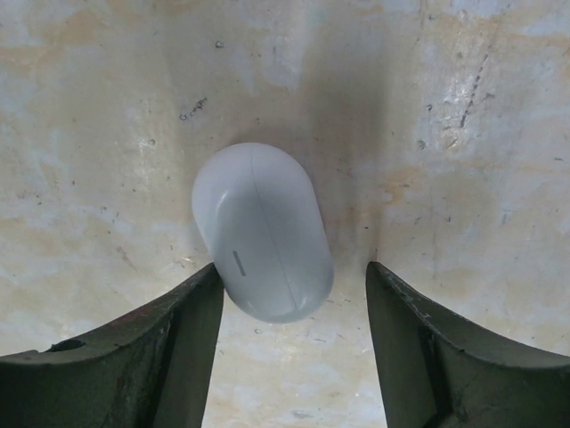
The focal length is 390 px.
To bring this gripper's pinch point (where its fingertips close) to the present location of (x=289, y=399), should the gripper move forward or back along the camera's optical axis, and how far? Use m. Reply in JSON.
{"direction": "forward", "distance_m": 0.042}

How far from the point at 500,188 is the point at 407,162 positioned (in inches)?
1.34

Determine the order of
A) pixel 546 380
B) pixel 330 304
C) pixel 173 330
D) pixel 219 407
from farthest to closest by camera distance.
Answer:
pixel 219 407, pixel 330 304, pixel 173 330, pixel 546 380

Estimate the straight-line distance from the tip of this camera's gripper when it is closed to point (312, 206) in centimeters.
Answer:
3.1

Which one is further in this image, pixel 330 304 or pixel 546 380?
pixel 330 304

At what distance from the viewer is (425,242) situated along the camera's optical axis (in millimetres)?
141

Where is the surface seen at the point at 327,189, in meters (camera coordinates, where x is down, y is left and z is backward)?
(-0.009, -0.015, -0.135)

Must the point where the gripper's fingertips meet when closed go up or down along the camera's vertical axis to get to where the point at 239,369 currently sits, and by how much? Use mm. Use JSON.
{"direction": "down", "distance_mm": 52}

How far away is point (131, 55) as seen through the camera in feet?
0.398

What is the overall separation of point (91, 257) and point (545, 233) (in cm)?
17.6

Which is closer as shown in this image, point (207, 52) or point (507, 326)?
point (207, 52)

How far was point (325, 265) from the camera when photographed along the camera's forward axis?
0.136 metres

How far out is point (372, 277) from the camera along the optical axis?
0.135 m

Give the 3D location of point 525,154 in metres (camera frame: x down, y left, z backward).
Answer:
(-0.019, -0.079, -0.122)

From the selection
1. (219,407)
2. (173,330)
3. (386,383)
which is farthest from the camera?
(219,407)

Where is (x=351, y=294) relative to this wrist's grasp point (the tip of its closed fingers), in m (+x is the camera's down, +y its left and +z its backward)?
(0.011, -0.023, -0.007)

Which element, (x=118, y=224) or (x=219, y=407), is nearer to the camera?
(x=118, y=224)

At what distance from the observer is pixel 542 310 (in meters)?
0.150

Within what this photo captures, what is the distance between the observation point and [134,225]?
5.94 inches

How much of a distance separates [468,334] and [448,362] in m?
0.018

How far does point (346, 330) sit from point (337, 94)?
9.9cm

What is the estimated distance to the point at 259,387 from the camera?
188 mm

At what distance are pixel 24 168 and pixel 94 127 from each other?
3.5 centimetres

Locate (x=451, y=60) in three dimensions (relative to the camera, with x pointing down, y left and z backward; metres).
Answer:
(-0.046, -0.049, -0.111)

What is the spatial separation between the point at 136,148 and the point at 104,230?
0.039m

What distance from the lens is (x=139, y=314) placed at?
0.096m

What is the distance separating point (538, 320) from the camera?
15.2cm
